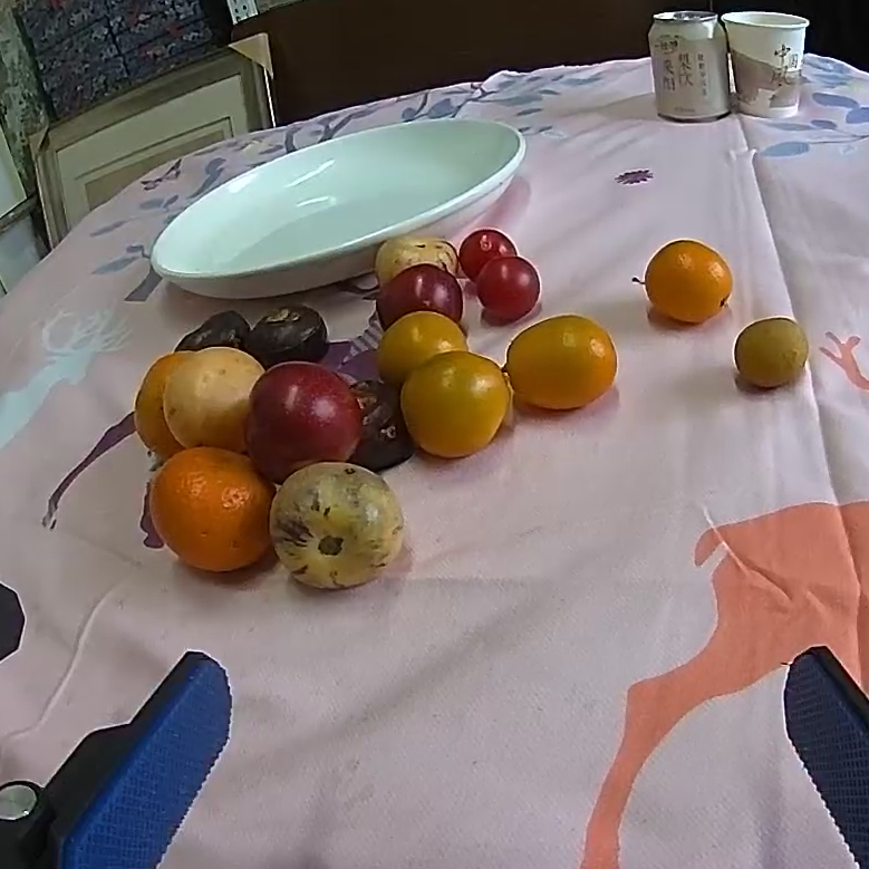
Operator: If air were blown at the orange at (205, 494) from the photo's middle outward, which way would the orange at (205, 494) be pushed, left or right?
[A] left
[B] right
Robot: A
Operator: Would it be a mistake to describe the paper cup at (763, 41) as being to the right of the orange at (205, 494) in this photo?
[A] yes
[B] no
Robot: B
Operator: From which side of the photo should a sideways-moving cover start so that the tan round fruit at (336, 514) stays visible longer than the paper cup at (763, 41), right or left?
[A] right
[B] left
Robot: A
